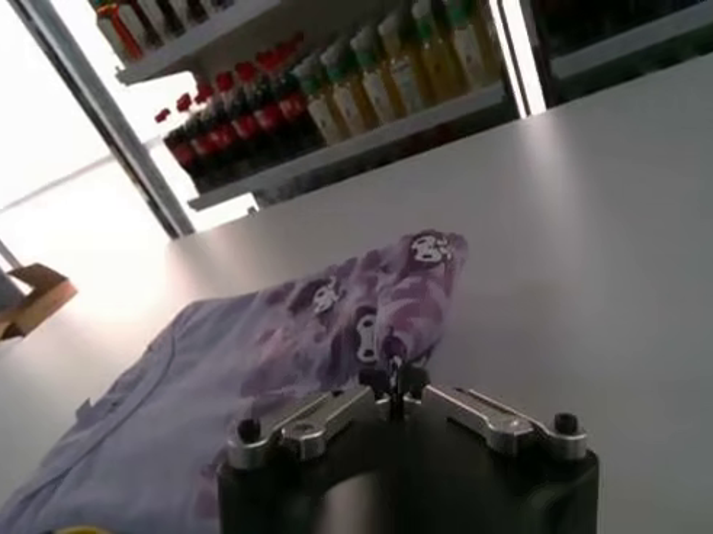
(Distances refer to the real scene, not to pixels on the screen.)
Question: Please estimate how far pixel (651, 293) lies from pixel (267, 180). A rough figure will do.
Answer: 1.1 meters

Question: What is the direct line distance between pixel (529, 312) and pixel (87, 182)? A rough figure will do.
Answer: 2.5 meters

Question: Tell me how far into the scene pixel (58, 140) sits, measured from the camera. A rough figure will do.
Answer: 2.3 meters

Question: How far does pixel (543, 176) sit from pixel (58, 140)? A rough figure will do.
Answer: 2.5 meters

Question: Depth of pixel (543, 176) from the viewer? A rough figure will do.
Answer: 0.4 meters

